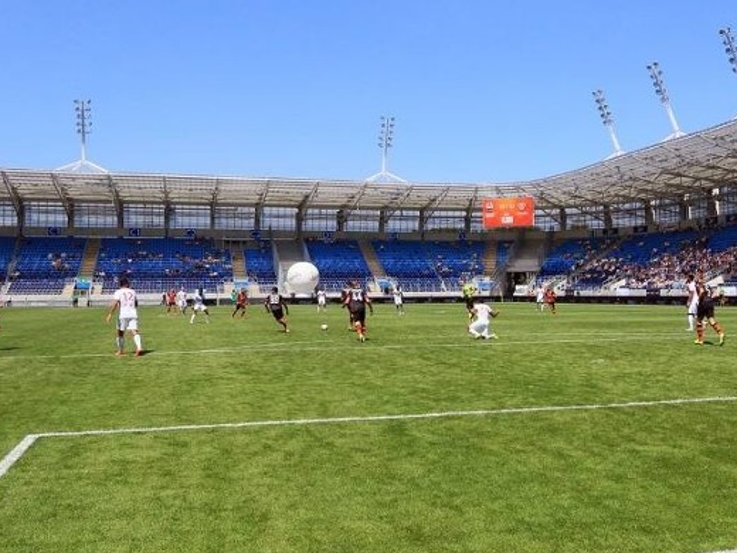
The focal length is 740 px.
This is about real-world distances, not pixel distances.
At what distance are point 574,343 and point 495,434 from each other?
11797mm

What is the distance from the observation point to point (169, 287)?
229 ft

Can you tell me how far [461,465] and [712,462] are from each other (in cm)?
232

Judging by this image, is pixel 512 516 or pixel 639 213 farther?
pixel 639 213

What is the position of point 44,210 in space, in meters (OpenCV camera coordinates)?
(-30.55, -6.30, 74.81)

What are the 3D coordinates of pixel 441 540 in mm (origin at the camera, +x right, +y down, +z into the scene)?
(491, 1758, 4922)

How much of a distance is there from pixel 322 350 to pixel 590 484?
12.8 m

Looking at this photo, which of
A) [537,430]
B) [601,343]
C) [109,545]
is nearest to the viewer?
[109,545]

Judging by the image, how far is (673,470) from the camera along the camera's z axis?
6376mm

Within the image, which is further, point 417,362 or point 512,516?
point 417,362

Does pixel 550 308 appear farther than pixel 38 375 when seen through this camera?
Yes

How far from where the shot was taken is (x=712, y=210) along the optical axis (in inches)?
2555

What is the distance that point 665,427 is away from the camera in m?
8.15

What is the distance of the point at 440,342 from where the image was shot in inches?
812

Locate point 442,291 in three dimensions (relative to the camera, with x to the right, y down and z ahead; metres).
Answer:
(7.49, 1.49, 73.64)

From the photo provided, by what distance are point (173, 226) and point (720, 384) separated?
7126 cm

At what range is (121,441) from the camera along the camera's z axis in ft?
27.5

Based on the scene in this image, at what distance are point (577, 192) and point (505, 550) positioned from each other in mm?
66900

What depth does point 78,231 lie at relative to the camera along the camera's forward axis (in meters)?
76.0

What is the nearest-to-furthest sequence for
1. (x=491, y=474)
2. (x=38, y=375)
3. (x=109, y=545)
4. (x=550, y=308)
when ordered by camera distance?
1. (x=109, y=545)
2. (x=491, y=474)
3. (x=38, y=375)
4. (x=550, y=308)

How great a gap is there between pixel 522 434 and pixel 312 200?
67.9m

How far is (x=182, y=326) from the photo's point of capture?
31004 mm

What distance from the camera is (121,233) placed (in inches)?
3015
